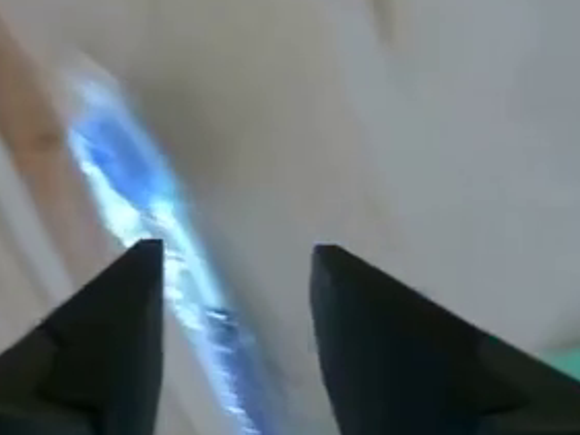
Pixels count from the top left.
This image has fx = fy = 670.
The estimated distance from the surface at (x=69, y=205) to the surface at (x=539, y=314) is 143 mm.
From the viewpoint of this photo, the surface at (x=539, y=314) is 216 mm away.
Measured from the camera, the surface at (x=69, y=205) is 172 mm away.
Comparing the surface at (x=440, y=363) and the surface at (x=126, y=93), the smaller distance from the camera belongs to the surface at (x=440, y=363).
